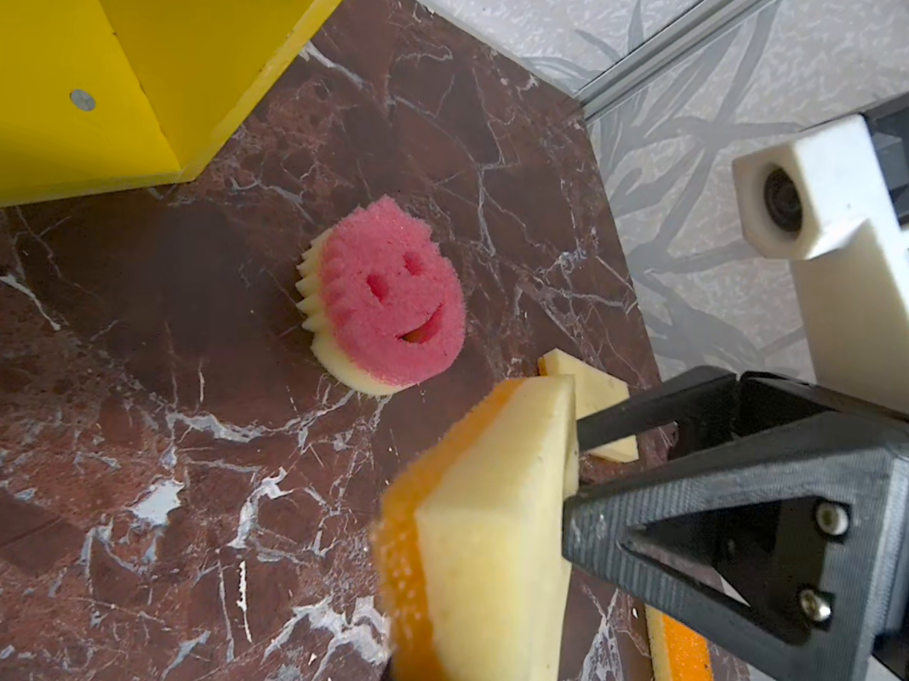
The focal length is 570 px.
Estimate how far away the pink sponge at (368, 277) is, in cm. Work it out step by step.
True span ≈ 9.3 cm
Edge pixels: (342, 221), (417, 382)
Apparent span = √((417 − 342)² + (382 − 221)²) = 178 px
Depth = focal length × true span / apparent span = 570 × 9.3 / 178 = 29.8 cm
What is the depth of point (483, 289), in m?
0.457
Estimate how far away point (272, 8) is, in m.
0.219
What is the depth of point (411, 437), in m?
0.357
